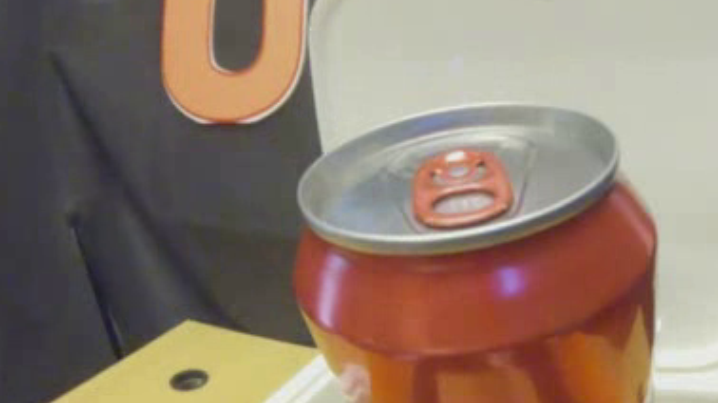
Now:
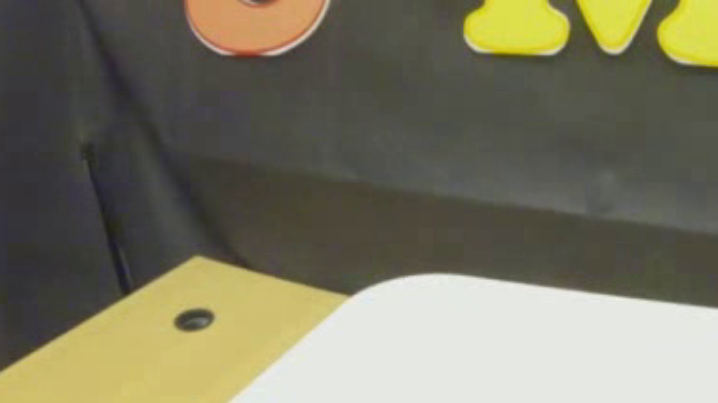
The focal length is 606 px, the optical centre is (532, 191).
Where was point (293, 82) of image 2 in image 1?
[271, 148]
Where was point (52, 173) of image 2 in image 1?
[40, 240]
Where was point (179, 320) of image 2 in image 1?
[174, 381]
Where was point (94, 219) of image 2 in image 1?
[83, 287]
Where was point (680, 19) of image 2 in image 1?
hidden
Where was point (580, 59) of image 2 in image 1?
hidden
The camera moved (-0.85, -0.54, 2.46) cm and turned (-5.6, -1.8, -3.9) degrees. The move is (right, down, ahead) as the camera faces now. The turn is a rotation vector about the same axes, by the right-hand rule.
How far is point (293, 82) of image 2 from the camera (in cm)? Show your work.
Match in image 1: (271, 148)
Lens distortion: too large to triangulate
Depth ≈ 69.6 cm
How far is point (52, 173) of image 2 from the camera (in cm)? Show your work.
Match in image 1: (40, 240)
Lens distortion: too large to triangulate
Depth ≈ 79.1 cm
